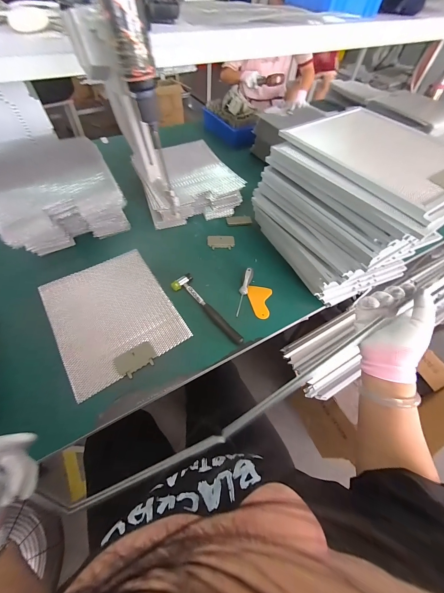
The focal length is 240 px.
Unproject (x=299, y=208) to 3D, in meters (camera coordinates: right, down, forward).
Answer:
(0.183, -0.213, 0.577)

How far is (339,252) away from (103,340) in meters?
0.57

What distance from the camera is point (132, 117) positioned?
0.30 m

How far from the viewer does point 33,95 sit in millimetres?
685

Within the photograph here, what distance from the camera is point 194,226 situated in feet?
2.62

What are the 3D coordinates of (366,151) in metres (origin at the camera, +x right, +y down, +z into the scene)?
(0.294, -0.298, 0.492)

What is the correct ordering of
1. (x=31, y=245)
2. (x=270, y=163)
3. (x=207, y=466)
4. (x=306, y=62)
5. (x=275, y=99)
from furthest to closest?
(x=275, y=99) > (x=306, y=62) > (x=31, y=245) > (x=270, y=163) > (x=207, y=466)

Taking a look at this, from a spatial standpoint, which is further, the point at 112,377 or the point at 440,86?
the point at 440,86

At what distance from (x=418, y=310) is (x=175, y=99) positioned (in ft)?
8.54

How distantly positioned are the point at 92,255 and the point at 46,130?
0.44 metres

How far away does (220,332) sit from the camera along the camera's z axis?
0.60 m

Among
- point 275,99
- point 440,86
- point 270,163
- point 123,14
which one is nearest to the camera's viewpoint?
point 123,14

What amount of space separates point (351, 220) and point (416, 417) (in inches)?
13.59

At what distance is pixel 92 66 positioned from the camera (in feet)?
0.86

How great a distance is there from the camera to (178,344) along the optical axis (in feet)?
1.90

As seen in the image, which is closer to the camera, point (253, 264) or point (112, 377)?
point (112, 377)

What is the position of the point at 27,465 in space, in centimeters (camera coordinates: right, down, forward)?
(-26.9, 23.0, 33.0)

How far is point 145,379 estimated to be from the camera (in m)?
0.54

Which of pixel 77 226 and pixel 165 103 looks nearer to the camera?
pixel 77 226

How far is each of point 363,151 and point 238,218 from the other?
40.7 centimetres

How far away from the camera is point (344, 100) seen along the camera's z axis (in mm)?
1362

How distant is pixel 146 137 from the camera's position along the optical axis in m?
0.33

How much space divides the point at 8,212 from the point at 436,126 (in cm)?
158.4
